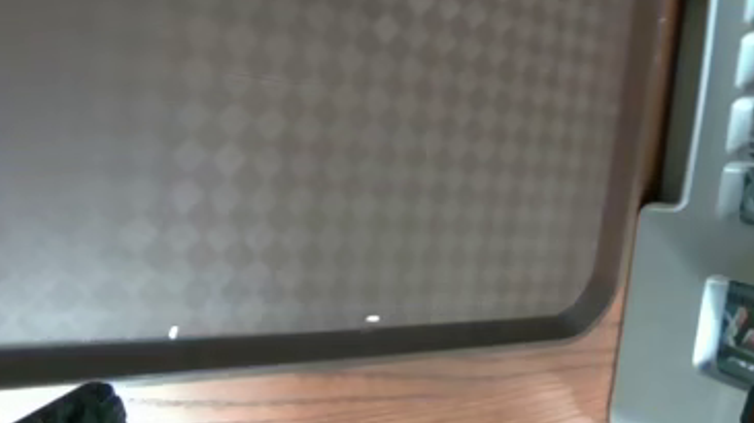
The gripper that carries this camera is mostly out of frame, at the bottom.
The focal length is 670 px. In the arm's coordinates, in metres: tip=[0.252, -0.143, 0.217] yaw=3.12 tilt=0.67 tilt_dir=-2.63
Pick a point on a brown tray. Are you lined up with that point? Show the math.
Brown tray: pixel (209, 56)
Spot straight below the gripper: (125, 201)
Gap right in the image ≈ 0.036 m
Gap up in the image ≈ 0.060 m
Image right, in the arm's axes = (cos(yaw), sin(yaw)) = (cos(3.12), sin(3.12)) = (-1.000, 0.022)
Image up, in the arm's axes = (-sin(yaw), cos(yaw)) = (-0.022, -1.000)
Move = gap right × image right + gap up × image up = 0.036 × (-1.000, 0.022) + 0.060 × (-0.022, -1.000) = (-0.037, -0.059) m
Target = tip + move = (0.252, -0.143) + (-0.037, -0.059) = (0.215, -0.202) m
Distance to move = √((-0.037)² + (-0.059)²) = 0.070 m
Lined up (within 0.02 m)? 0.070 ≥ 0.02, so no
